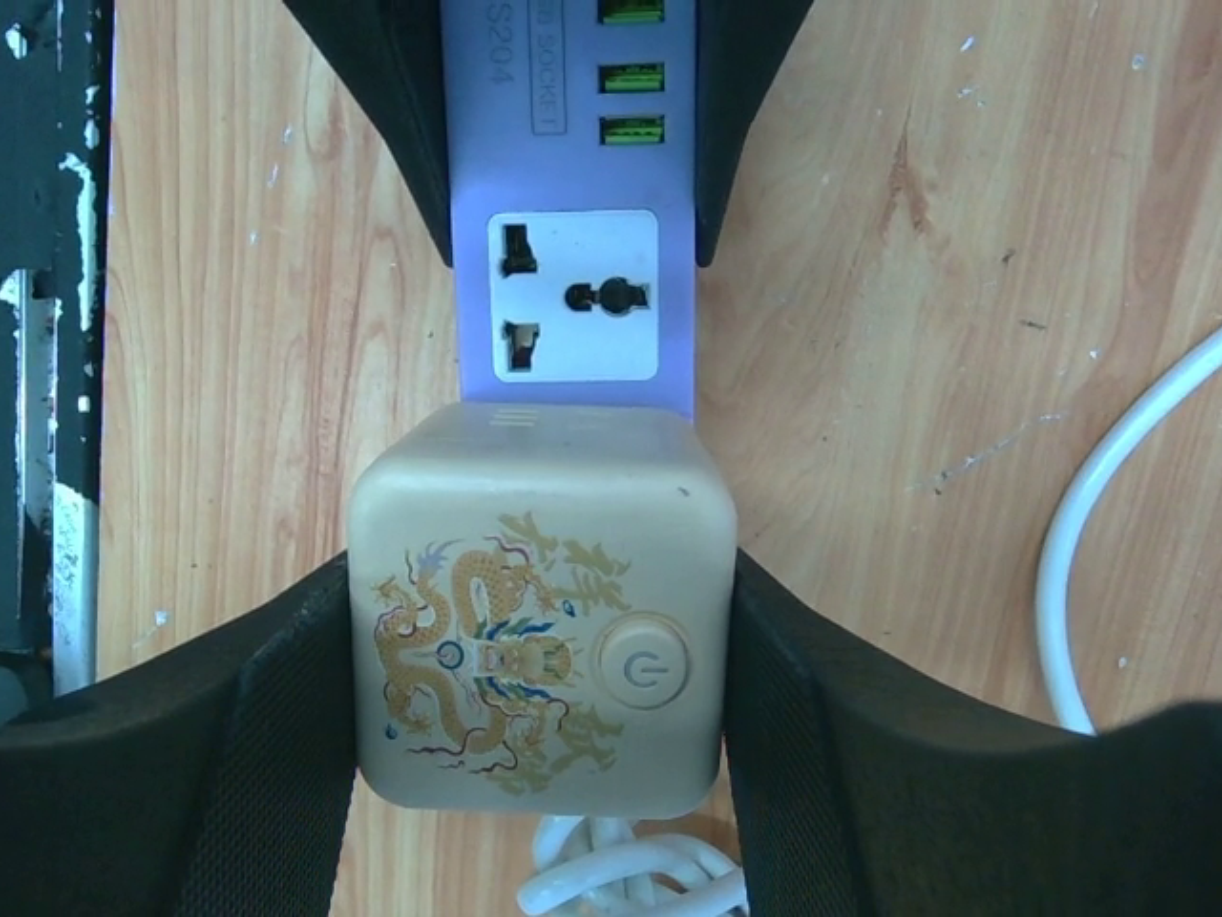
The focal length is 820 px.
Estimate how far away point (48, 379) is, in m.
0.224
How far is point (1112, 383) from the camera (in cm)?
20.8
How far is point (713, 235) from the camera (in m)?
0.167
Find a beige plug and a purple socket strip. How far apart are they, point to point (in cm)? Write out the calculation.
Beige plug: pixel (543, 516), depth ≈ 11.4 cm
Purple socket strip: pixel (527, 48), depth ≈ 15.1 cm
Gap in the image plane ≈ 8.4 cm
Depth gap = 15.1 − 11.4 = 3.7 cm
Total distance = √(gap in the image plane² + depth gap²) = √(8.4² + 3.7²) = 9.2 cm
